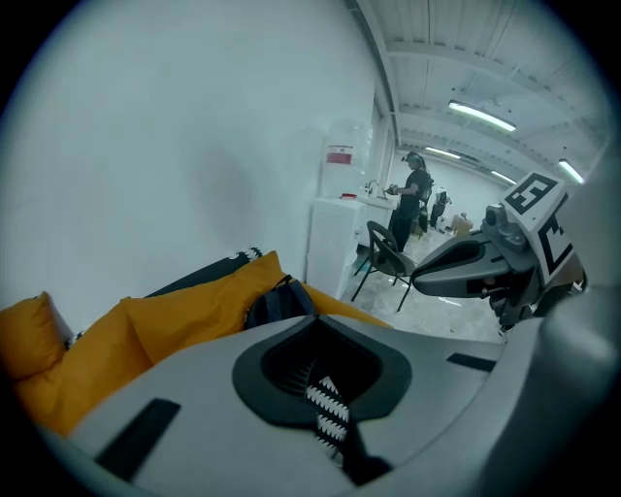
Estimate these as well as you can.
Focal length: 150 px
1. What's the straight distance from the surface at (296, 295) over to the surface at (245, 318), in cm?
Around 17.1cm.
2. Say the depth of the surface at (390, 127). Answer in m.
2.702m, roughly.
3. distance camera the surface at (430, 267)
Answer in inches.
It's about 5.7in away.
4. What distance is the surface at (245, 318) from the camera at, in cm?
I'd say 37.3cm.
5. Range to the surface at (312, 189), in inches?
Its depth is about 35.1in.
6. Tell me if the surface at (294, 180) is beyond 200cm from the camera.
No.
